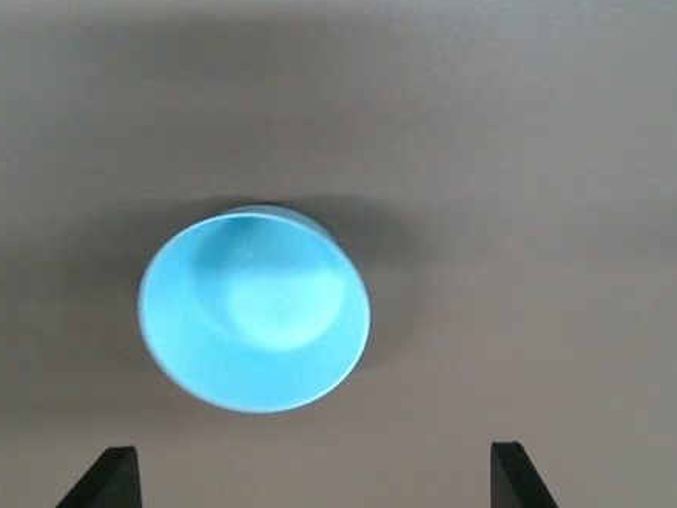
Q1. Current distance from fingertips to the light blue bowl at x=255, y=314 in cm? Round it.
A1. 20 cm

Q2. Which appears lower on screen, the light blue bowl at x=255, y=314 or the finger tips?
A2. the finger tips

